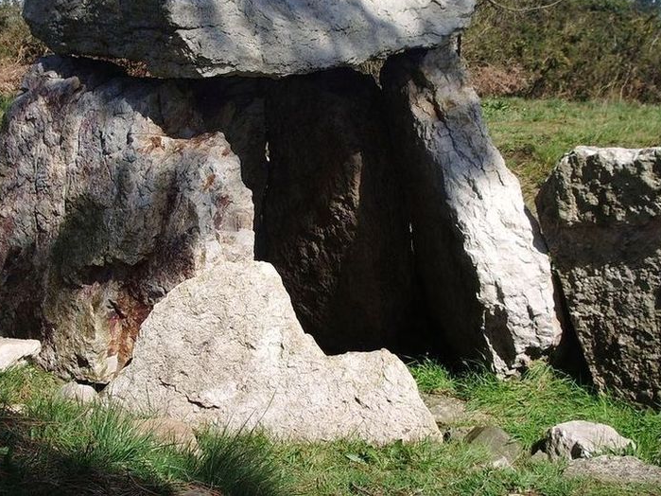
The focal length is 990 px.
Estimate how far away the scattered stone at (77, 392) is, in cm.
468.8
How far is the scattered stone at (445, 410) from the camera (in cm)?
515.6
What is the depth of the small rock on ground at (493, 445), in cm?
455.5
